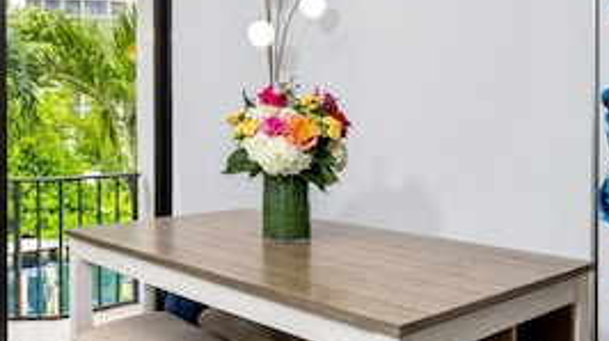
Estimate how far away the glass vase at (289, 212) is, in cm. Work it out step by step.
Edge pixels: (285, 176), (285, 241)
Physical size: about 18.5 cm
Size in the image = 241 - 176 = 65 px
Focal length: about 680 px
Depth = focal length * physical size / size in the image = 680 * 18.5 / 65 = 193.5 cm
